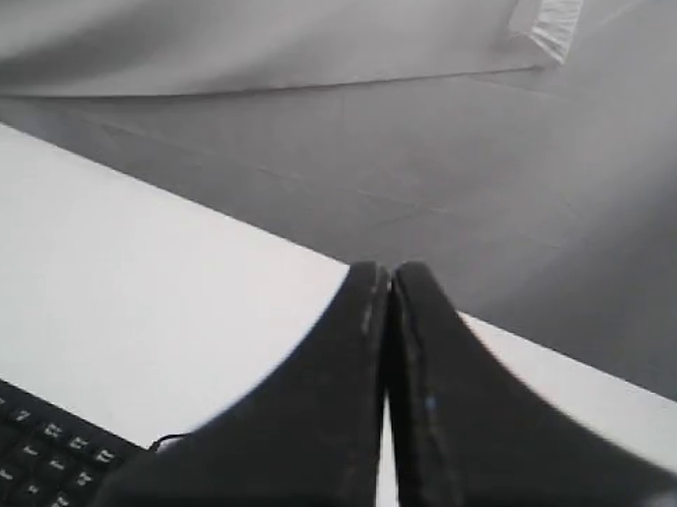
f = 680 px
Which direction, left or right, aligns the end effector with the keyboard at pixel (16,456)? Return JSON.
Answer: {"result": "left"}
Teleop check: in the wrist view, should I jog up or down to line up with the keyboard, and how far in millimetres? Return JSON. Use signs: + is down.
Answer: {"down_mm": 231}
How far ahead along the tool axis is the keyboard from the TCP in millimetres? Return JSON.
Answer: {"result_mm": 218}
